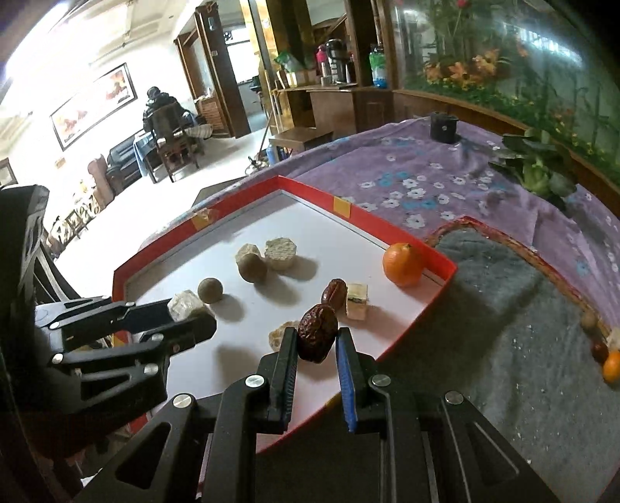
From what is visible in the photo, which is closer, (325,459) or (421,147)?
(325,459)

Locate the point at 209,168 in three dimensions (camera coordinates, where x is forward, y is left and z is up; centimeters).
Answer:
(247.2, 124.2, 127.6)

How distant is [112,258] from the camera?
5.509ft

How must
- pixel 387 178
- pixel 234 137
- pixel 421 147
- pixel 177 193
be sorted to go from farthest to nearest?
pixel 234 137 > pixel 177 193 > pixel 421 147 > pixel 387 178

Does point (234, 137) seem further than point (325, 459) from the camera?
Yes

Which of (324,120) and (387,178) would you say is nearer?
(387,178)

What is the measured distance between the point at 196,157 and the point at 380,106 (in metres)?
2.75

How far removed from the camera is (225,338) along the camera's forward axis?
0.571 feet

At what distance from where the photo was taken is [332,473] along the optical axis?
11.0 cm

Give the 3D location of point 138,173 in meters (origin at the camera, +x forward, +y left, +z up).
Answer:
(2.950, 2.922, 1.715)

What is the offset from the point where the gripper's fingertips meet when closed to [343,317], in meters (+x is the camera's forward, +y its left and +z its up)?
(0.046, -0.022, 0.005)

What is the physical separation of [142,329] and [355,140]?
455mm

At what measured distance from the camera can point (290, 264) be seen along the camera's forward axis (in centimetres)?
21.0

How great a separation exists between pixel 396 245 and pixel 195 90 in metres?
4.96

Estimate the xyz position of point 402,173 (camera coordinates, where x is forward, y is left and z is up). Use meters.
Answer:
(0.322, -0.137, 0.156)

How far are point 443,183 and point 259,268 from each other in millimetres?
285

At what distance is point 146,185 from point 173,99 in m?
1.38

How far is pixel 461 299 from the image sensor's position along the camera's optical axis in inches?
6.81

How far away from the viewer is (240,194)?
0.29 meters

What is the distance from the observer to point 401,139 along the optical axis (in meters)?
0.41

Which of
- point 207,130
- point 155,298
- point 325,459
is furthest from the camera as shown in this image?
point 207,130

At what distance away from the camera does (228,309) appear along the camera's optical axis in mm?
192

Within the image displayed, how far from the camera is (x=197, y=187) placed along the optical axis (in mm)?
2161

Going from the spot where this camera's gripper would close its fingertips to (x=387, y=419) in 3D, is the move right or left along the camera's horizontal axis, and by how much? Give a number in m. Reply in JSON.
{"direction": "right", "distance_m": 0.020}

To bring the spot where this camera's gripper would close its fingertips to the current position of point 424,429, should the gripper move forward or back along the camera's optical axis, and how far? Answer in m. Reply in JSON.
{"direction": "back", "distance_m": 0.071}

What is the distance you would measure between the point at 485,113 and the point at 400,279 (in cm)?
125.3

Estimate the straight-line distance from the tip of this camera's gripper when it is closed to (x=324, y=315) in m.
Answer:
0.02
